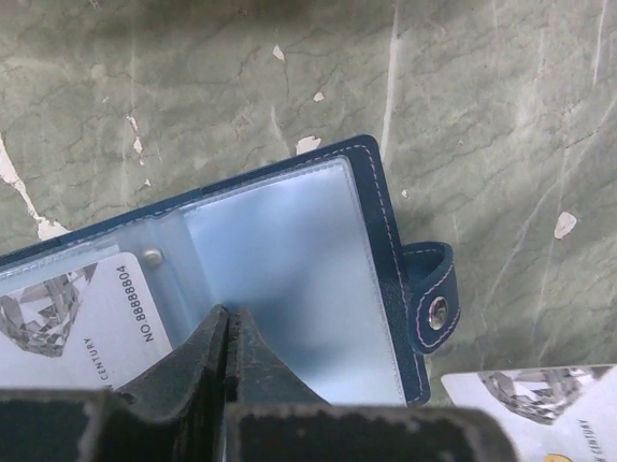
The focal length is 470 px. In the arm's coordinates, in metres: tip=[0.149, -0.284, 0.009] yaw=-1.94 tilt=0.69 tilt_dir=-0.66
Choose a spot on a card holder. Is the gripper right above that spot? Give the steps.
Card holder: pixel (274, 242)
Where the gripper would land: (227, 309)
Offset right in the image: about 0.012 m
Offset up in the image: about 0.024 m
Image right, in the arm's axes = (cos(yaw), sin(yaw)) = (cos(-1.94), sin(-1.94)) = (-0.361, -0.933)
Image up, in the arm's axes = (-sin(yaw), cos(yaw)) = (0.933, -0.361)
Move = offset right * image right + offset up * image up = 0.012 * (-0.361, -0.933) + 0.024 * (0.933, -0.361) = (0.018, -0.020) m
Goal = tip + move = (0.149, -0.284) + (0.018, -0.020) = (0.167, -0.304) m
Distance to move = sqrt(0.018^2 + (-0.020)^2) = 0.027 m
Lined up (within 0.02 m)? 0.027 >= 0.02, so no
